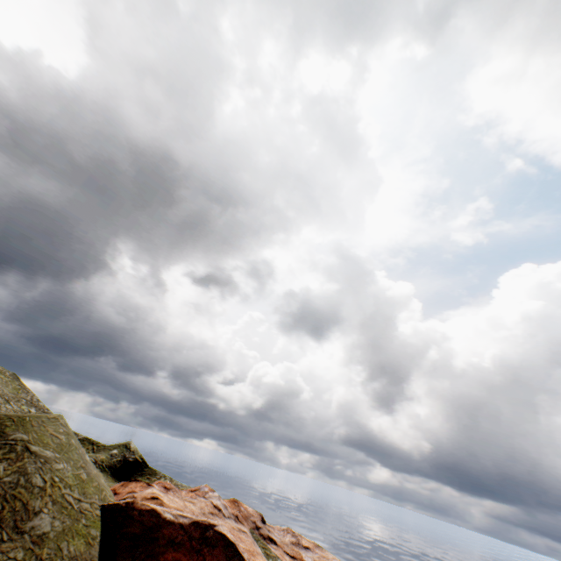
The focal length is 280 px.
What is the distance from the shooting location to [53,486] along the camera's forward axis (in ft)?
66.8

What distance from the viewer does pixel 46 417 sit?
25.4m

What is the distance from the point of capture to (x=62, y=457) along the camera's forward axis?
23156 mm

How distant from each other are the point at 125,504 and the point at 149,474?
19.8m

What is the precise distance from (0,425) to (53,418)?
4476 millimetres

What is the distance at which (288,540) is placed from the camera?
39031 mm

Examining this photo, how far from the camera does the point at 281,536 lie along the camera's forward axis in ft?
129

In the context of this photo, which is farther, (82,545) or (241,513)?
(241,513)

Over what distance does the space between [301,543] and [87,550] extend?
32417 mm

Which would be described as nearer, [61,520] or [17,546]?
[17,546]

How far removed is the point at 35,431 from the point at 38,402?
113 ft

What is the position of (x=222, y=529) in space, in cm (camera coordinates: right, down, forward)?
(-481, 2049, 2312)

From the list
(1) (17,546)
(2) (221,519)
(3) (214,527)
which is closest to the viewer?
(1) (17,546)

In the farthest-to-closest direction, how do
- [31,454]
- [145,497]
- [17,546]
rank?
1. [145,497]
2. [31,454]
3. [17,546]

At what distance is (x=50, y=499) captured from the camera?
19.5 m

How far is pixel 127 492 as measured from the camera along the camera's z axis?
1054 inches

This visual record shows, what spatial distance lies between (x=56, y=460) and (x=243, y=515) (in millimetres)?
25351

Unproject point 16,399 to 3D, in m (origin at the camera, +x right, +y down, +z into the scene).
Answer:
(-43.13, 19.39, 45.78)

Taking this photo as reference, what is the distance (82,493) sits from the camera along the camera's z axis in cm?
2212

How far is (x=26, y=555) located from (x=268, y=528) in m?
31.6

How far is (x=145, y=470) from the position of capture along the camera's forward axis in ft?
133

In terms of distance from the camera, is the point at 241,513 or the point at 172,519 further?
the point at 241,513

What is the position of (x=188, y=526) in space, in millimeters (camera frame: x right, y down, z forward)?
(-7583, 20161, 23000)
